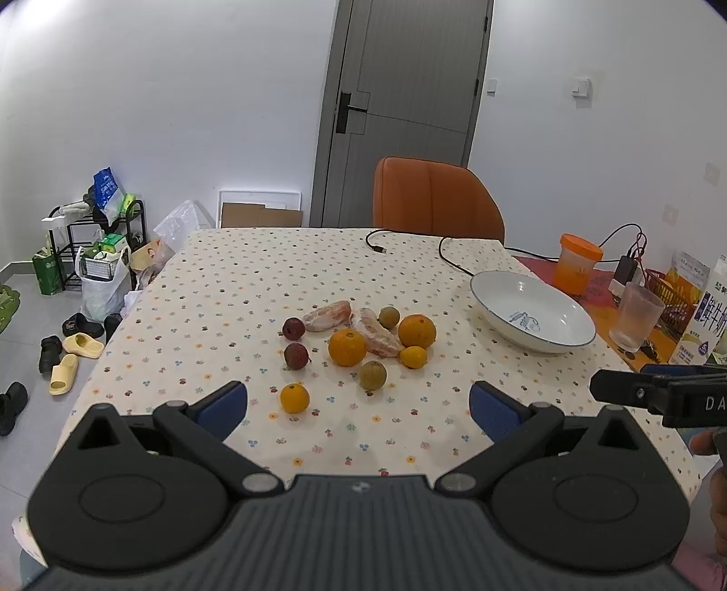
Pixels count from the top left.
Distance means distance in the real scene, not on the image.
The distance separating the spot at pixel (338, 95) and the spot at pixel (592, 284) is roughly 59.4 inches.
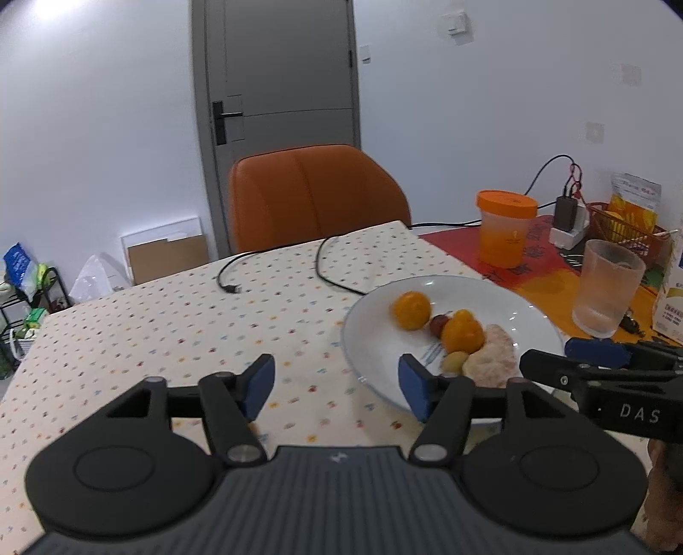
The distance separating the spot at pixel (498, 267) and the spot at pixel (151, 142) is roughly 62.9 inches.
